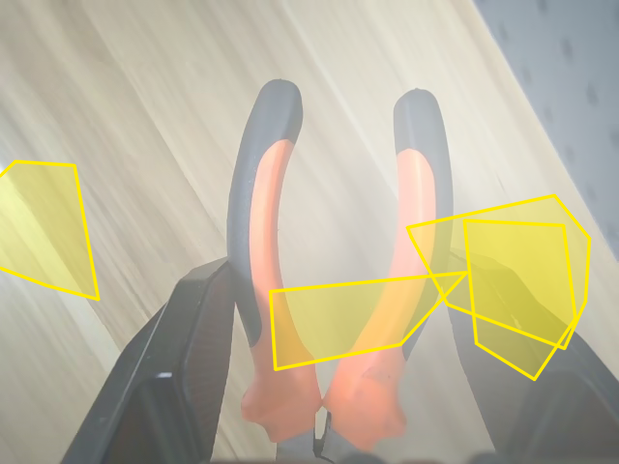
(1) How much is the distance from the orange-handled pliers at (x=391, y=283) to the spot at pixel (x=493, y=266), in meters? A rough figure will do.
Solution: The distance is about 0.02 m.
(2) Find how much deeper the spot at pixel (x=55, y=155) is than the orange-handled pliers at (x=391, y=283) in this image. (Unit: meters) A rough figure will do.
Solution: My estimate is 0.07 m.
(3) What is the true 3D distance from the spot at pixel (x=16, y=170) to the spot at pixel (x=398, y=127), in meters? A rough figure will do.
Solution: ~0.15 m
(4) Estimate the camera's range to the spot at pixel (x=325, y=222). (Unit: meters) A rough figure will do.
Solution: Close to 0.17 m.
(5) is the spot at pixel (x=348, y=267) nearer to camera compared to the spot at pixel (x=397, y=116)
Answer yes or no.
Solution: no
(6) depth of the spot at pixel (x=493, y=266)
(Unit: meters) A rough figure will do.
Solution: 0.08 m.
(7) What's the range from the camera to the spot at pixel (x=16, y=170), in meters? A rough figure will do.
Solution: Its depth is about 0.15 m.
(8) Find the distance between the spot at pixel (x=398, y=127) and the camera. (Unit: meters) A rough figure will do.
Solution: Estimated at 0.10 m.
